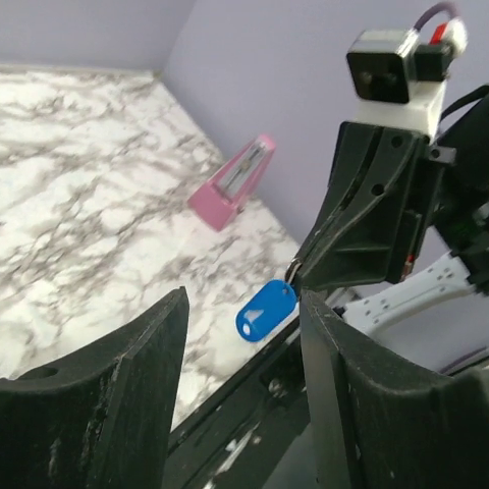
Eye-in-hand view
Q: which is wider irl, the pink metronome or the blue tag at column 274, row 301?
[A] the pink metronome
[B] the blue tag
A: [A]
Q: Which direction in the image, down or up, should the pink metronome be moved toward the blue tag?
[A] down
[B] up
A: [A]
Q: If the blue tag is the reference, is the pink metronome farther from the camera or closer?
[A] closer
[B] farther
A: [B]
